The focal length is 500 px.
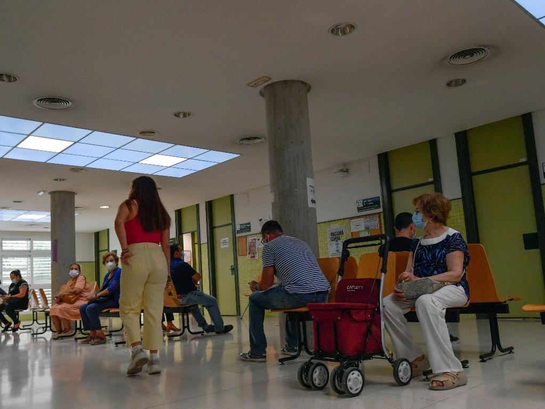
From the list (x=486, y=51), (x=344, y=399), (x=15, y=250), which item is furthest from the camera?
(x=15, y=250)

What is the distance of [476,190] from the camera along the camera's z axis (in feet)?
28.6

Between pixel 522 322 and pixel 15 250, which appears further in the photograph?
pixel 15 250

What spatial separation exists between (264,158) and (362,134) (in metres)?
2.15

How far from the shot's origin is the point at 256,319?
4.69m

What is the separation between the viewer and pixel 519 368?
3.72 m

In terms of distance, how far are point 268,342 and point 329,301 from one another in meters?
1.47

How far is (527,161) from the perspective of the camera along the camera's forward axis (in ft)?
26.4

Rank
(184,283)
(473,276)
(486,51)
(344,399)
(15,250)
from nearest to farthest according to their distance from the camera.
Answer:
(344,399) < (473,276) < (486,51) < (184,283) < (15,250)

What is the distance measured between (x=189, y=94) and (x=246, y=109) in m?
0.95

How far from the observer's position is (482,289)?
166 inches

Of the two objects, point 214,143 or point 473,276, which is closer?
point 473,276

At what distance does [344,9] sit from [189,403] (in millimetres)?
3550

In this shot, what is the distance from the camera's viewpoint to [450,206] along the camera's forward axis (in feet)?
11.6

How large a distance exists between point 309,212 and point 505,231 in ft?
14.1

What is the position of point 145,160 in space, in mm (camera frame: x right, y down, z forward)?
(-2492, -856, 9789)

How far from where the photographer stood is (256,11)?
4.54 meters

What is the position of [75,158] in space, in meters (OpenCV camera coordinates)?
(-3.65, -0.86, 9.23)

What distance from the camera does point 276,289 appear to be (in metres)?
4.50

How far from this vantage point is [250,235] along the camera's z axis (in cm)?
1311

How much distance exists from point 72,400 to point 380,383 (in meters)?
2.08

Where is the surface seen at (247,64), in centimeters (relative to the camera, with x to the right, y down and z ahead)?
(-28, -156, 560)

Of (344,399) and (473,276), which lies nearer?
(344,399)
